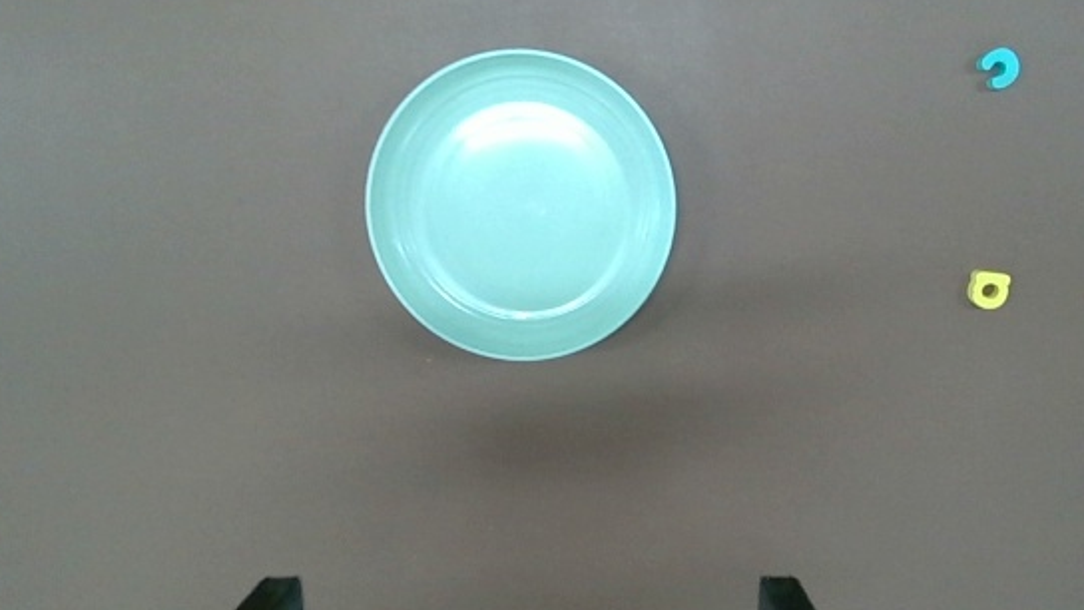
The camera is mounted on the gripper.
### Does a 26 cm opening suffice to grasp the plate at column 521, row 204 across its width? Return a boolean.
true

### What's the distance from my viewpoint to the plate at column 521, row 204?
I'd estimate 51.2 cm.

